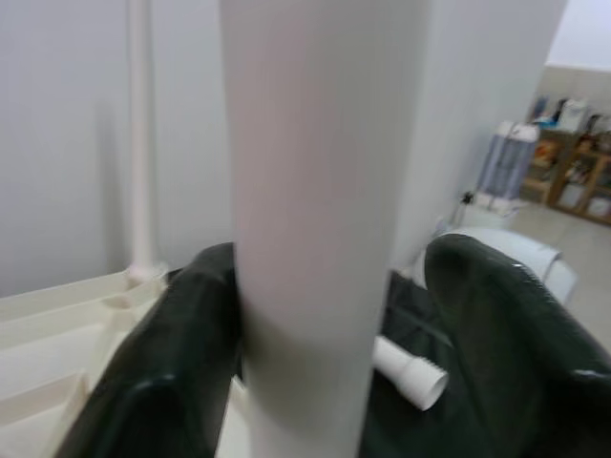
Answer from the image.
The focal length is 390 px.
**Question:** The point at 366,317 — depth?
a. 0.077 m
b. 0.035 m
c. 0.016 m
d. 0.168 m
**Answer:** a

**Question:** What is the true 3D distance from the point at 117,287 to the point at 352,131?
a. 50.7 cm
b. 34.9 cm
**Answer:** a

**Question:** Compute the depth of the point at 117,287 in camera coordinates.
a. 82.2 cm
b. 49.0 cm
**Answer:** b

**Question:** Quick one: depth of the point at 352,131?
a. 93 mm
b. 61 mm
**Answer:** b

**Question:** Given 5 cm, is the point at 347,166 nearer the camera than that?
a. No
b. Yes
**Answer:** a

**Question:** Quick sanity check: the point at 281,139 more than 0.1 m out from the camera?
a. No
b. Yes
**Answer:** a

